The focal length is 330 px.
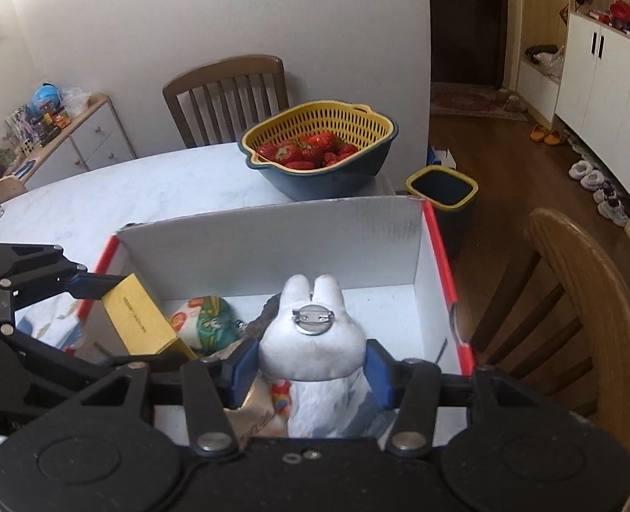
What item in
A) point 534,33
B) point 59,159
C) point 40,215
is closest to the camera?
point 40,215

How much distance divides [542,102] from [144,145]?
265.3 centimetres

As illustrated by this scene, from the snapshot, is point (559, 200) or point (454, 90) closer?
point (559, 200)

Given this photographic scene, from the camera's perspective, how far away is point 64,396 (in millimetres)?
95

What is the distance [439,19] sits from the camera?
78.32 inches

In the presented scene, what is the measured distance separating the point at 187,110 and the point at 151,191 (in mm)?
779

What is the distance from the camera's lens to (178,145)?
1.31 metres

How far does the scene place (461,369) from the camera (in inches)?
6.20

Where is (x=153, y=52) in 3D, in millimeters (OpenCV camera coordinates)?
(-616, -787, 980)

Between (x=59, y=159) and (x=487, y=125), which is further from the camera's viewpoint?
(x=487, y=125)

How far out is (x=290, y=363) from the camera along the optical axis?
0.425 feet

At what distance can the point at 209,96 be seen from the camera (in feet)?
3.58

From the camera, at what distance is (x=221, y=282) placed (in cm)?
32.2

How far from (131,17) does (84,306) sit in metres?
1.25

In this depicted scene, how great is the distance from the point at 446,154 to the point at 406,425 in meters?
1.56

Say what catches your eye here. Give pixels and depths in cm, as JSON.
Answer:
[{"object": "cardboard box", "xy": [275, 242], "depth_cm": 28.1}, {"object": "white plush rabbit", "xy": [313, 333], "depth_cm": 13.1}]

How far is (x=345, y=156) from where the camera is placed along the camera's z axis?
16.83 inches

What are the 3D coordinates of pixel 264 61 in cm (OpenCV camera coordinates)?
(-16.6, -65.2, 96.1)
